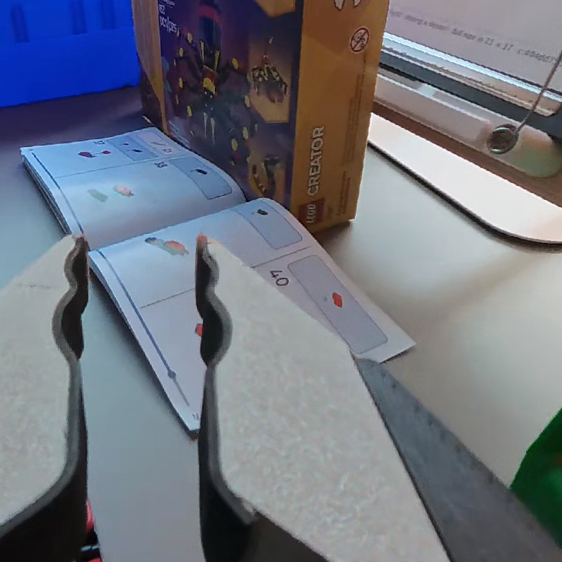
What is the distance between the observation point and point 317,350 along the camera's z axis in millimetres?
100

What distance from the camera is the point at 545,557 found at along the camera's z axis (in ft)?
0.24

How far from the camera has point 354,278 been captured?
0.969 feet

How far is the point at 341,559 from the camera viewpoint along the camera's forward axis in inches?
2.64

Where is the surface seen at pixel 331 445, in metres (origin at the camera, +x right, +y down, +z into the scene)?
(0.006, 0.023, 0.082)

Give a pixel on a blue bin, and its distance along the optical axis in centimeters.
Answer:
(9, 14), 39.7 centimeters

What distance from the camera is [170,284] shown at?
258 mm

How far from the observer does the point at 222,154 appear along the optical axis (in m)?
0.34

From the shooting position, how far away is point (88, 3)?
1.373 ft

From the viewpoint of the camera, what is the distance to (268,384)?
0.09m

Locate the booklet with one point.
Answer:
(245, 249)

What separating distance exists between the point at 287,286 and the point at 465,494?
0.19 meters

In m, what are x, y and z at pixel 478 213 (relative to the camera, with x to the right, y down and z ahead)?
(0.098, -0.036, 0.341)
